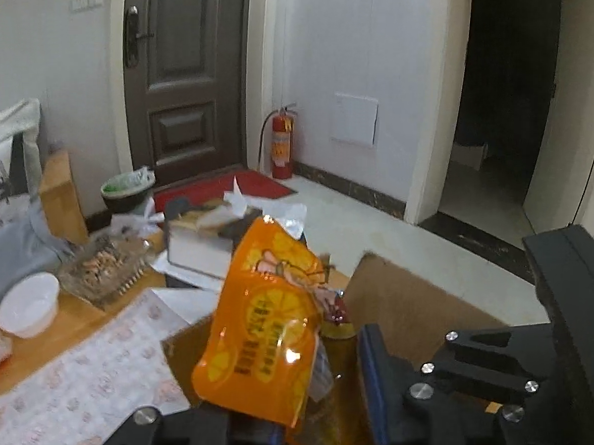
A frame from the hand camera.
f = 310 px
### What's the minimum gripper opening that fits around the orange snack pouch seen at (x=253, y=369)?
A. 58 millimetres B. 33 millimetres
B.

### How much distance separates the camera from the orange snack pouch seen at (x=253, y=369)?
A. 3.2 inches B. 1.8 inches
A.

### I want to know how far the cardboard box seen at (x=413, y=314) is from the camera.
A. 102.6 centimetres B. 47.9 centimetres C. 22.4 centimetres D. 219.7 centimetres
C.

